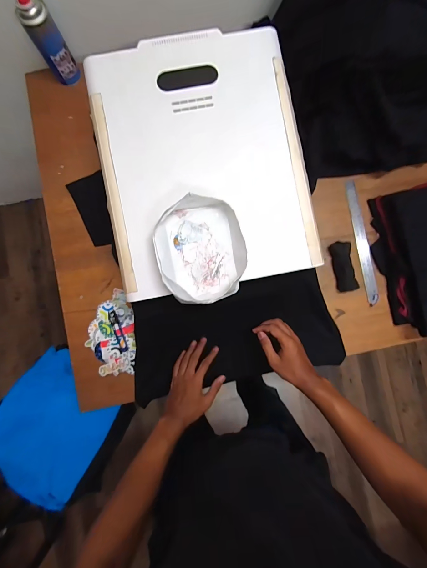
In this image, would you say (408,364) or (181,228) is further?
(408,364)

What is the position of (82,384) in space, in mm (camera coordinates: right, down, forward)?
(-317, 244, 667)

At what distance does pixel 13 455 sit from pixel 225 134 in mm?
1089

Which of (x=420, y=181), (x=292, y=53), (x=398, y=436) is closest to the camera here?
(x=292, y=53)

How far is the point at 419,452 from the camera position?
1.44 metres

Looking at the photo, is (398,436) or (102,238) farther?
(398,436)

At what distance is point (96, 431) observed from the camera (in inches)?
34.63

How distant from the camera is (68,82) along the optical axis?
2.389ft

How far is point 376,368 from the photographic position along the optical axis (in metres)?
1.47

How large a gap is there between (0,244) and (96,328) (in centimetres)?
121.1

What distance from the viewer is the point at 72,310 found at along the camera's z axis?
68.6 cm

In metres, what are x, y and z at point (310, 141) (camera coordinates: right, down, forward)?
(0.238, -0.351, 0.679)

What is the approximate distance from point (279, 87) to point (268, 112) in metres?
0.06

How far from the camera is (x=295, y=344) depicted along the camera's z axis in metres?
0.54

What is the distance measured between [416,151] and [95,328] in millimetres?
893

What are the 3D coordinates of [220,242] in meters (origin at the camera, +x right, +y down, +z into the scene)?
(0.014, -0.080, 0.538)

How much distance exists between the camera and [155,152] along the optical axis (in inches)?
21.73

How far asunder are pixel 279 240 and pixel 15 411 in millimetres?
941

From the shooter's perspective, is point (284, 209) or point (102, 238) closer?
point (284, 209)

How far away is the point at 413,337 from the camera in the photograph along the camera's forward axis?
700 millimetres

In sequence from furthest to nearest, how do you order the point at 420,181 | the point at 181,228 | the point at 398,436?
the point at 398,436 → the point at 420,181 → the point at 181,228

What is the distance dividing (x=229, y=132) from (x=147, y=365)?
56.1cm

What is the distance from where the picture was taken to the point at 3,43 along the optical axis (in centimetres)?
147.0
